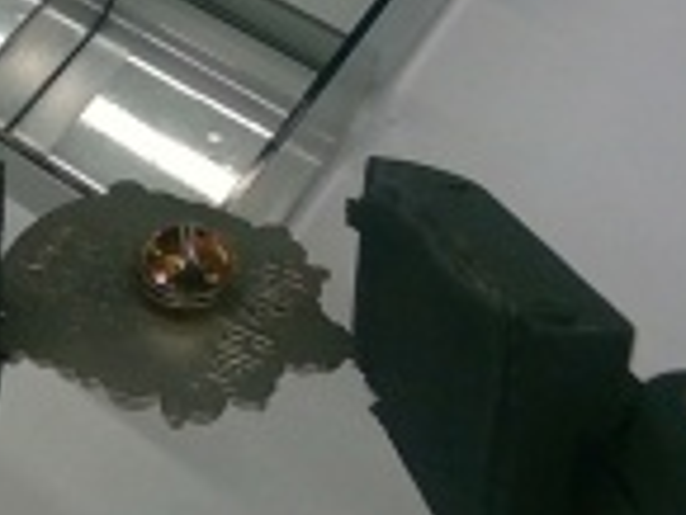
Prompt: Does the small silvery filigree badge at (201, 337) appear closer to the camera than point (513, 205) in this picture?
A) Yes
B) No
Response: A)

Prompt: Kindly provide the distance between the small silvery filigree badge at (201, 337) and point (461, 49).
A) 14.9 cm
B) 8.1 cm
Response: A)

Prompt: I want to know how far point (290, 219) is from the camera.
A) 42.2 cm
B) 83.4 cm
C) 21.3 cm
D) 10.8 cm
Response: C)

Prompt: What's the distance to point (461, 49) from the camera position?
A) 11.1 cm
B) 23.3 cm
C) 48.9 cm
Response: B)

